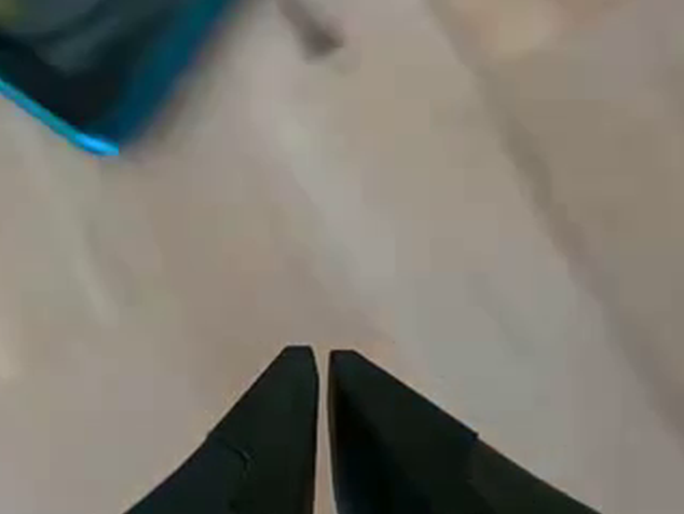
Prompt: Between the spot at pixel (124, 389) and the spot at pixel (184, 437), what's the distance in meters?
Response: 0.016 meters

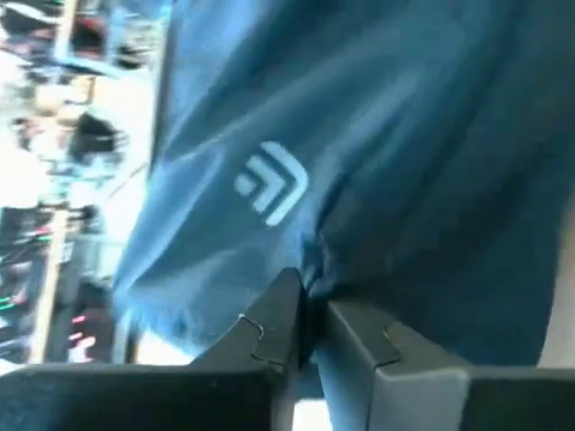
Prompt: Between the spot at pixel (66, 315) and the spot at pixel (71, 240), what's the distance in meters?
Response: 0.640 meters

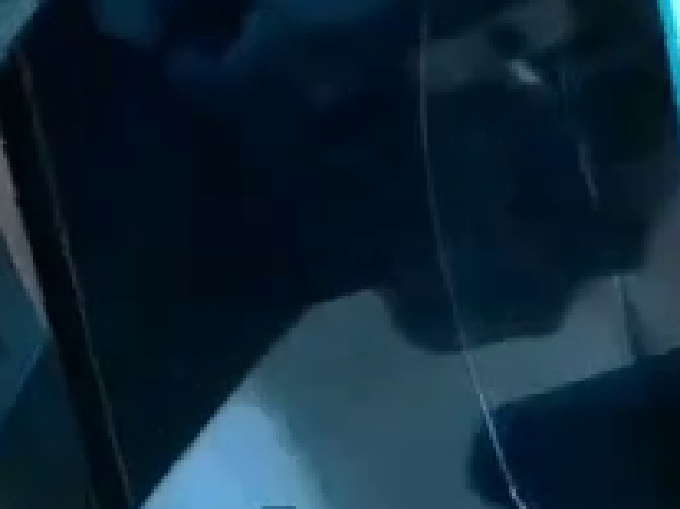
Prompt: Between the spot at pixel (346, 333) and the spot at pixel (369, 392), what's the distance in meters?
Response: 0.008 meters

